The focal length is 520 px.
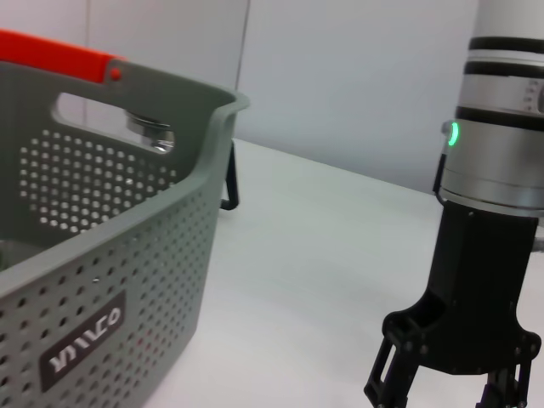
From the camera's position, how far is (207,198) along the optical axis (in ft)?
1.082

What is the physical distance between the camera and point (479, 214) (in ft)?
0.863

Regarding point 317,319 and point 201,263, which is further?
point 317,319

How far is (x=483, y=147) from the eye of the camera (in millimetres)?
261

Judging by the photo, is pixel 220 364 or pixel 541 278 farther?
pixel 541 278

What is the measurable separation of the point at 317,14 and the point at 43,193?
57.8 cm

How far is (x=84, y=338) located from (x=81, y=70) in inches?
9.57

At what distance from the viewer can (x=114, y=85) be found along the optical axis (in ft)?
1.309

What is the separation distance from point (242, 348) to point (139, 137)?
269 mm

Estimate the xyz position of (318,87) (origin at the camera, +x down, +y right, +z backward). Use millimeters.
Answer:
(-207, 89, -891)

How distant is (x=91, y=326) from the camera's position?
239 mm

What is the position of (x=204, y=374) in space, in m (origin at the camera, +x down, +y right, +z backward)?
(0.120, -0.044, -0.373)

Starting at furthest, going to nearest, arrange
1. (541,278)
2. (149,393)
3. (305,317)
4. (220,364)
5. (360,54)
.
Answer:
(360,54) > (541,278) > (305,317) > (220,364) > (149,393)

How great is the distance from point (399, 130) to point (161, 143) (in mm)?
470

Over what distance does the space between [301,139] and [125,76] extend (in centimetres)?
56.2

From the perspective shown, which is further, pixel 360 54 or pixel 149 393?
pixel 360 54

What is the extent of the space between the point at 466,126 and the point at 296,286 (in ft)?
0.893

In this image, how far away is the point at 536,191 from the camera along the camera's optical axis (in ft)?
0.840

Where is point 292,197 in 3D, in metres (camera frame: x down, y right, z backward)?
(-0.014, 0.037, -0.714)

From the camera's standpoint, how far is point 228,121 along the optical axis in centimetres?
30.7

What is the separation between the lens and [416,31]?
0.820 m

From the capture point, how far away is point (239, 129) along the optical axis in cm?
96.0

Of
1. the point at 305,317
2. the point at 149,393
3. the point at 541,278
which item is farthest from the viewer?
the point at 541,278
